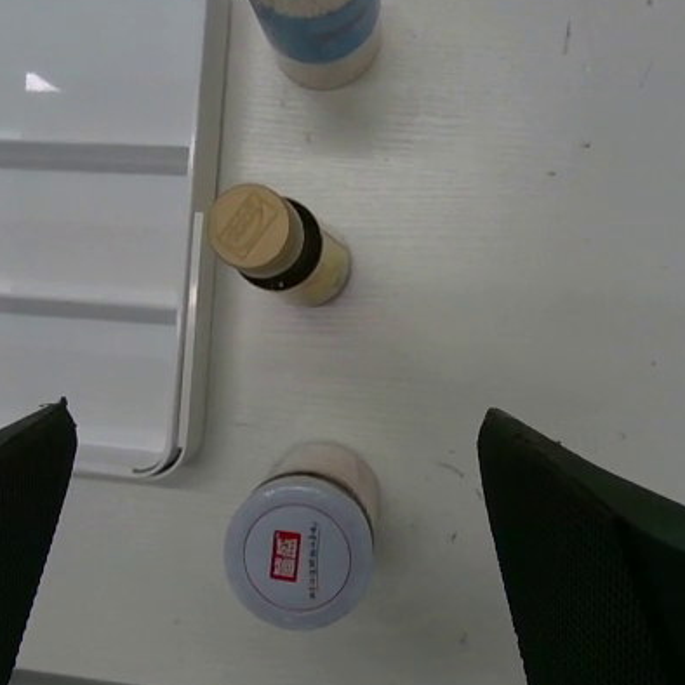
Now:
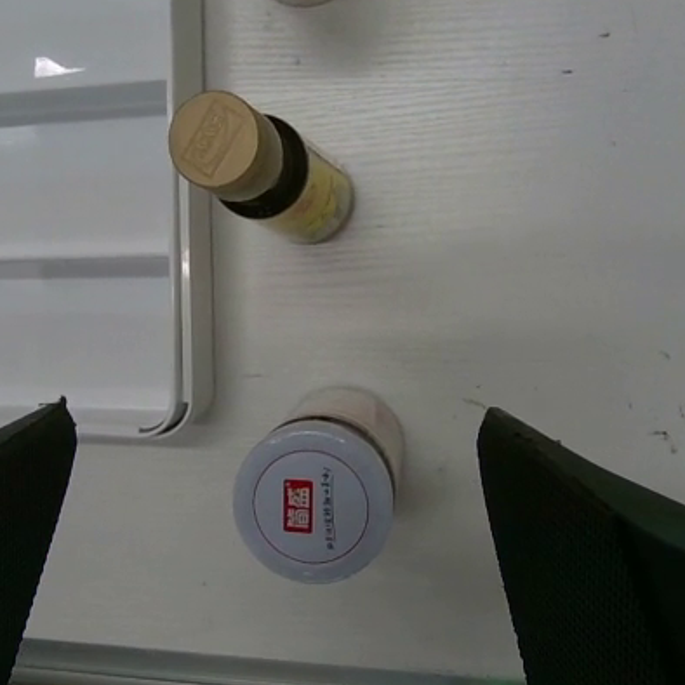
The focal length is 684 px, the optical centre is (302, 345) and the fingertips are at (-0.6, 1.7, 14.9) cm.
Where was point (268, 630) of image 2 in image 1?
[236, 670]
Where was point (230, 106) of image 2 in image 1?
[265, 199]
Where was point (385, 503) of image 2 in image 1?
[365, 557]
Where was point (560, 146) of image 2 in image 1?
[540, 239]
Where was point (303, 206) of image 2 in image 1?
[311, 280]
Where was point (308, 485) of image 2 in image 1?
[296, 536]
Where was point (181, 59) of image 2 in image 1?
[204, 130]
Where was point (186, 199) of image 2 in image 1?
[198, 254]
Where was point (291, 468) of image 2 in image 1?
[281, 520]
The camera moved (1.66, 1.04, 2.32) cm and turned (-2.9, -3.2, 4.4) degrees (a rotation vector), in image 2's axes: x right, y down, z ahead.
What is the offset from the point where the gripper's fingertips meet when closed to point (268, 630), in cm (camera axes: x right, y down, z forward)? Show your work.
Same point in image 1: (236, 670)
Lens distortion: small
With the camera's turn undone = (236, 670) rotated by (2.9, 3.2, -4.4) degrees = (299, 630)
Disparity in x = 299 − 268 = 31 px
Pixels from centre = 299 − 302 = -3 px
Depth = (focal length × move right − pixels from centre × move ahead) / disparity = (684 × 1.66 − (-3) × 2.32) / 31 = (1135.44 − (-6.96)) / 31 = 1142.4 / 31 = 36.9 cm
Right of the camera = (x − centre x) × depth / focal length = (268 − 302) × 36.9 / 684 = -1.8 cm
Down from the camera = (y − centre y) × depth / focal length = (630 − 345) × 36.9 / 684 = 15.4 cm
From the fingertips = (right, down, depth) − fingertips = (-1.8, 15.4, 36.9) − (-0.6, 1.7, 14.9) = (-1.2, 13.7, 22.0) cm
Between the fingers? no
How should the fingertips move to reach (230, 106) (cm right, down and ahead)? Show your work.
Same point in image 1: (265, 199)
Lens distortion: small
With the camera's turn undone = (265, 199) rotated by (2.9, 3.2, -4.4) degrees = (290, 165)
Disparity in x = 290 − 230 = 60 px
Pixels from centre = 290 − 302 = -12 px
Depth = (focal length × move right − pixels from centre × move ahead) / disparity = (684 × 1.66 − (-12) × 2.32) / 60 = (1135.44 − (-27.84)) / 60 = 1163.28 / 60 = 19.4 cm
Right of the camera = (x − centre x) × depth / focal length = (230 − 302) × 19.4 / 684 = -2.0 cm
Down from the camera = (y − centre y) × depth / focal length = (106 − 345) × 19.4 / 684 = -6.8 cm
From the fingertips = (right, down, depth) − fingertips = (-2.0, -6.8, 19.4) − (-0.6, 1.7, 14.9) = (-1.4, -8.5, 4.5) cm
Between the fingers? no
